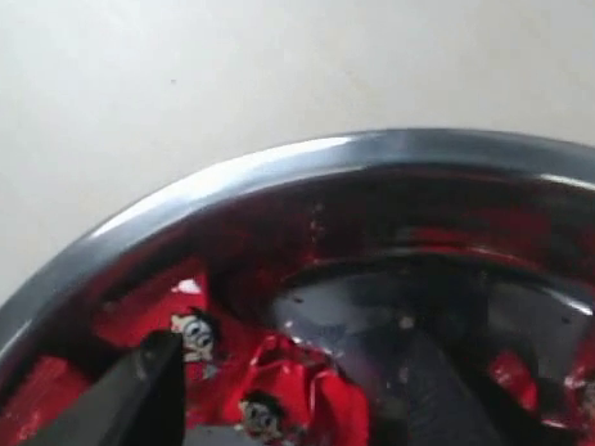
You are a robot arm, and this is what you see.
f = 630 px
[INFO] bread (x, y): bread not visible
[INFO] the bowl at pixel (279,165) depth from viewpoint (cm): 12
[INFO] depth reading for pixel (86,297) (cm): 13
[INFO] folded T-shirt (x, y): not found
